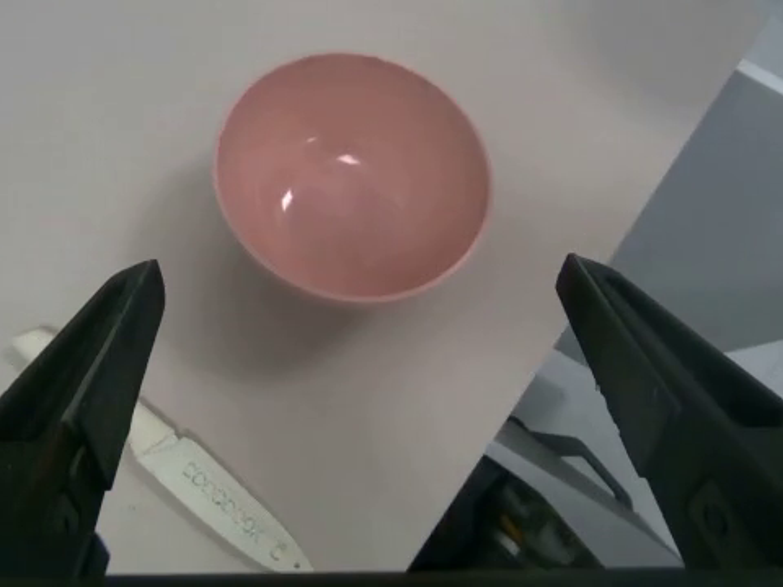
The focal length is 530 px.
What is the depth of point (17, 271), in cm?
26.9
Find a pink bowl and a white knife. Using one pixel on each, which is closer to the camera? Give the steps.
Pink bowl: at (351, 176), depth: about 31.7 cm
White knife: at (204, 481), depth: about 25.6 cm
Comparison: 25.6 < 31.7
Answer: white knife
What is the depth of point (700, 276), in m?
0.612
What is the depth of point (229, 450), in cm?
26.2
